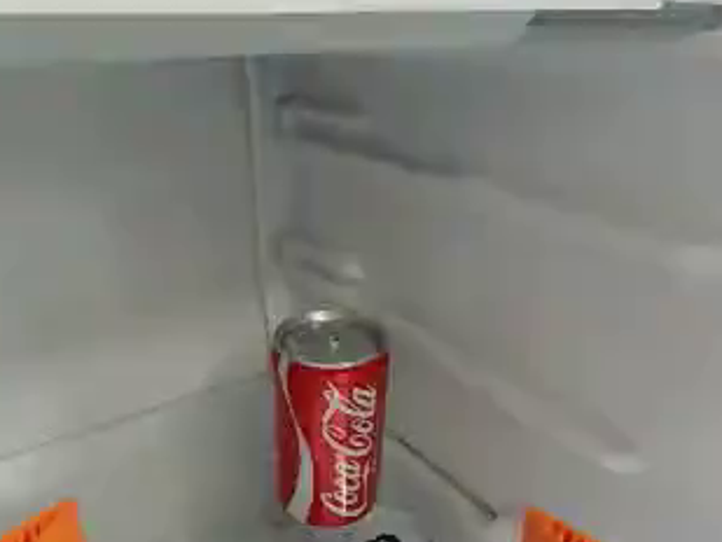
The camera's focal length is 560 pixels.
Input: What's the range from the camera to the red can located at (332, 426)? Roughly is fine. Say it as you would aloud.
Output: Twenty-five centimetres.
Input: How far does the ribbed side wall located at (704, 255) lie from the point of view of this shot? Roughly is fine. Say it as you would aloud.
Output: Twenty centimetres.
Input: For this image, determine the depth of the spot at (431, 279). Roughly is fine. Say it as you would aloud.
Output: Thirty centimetres.
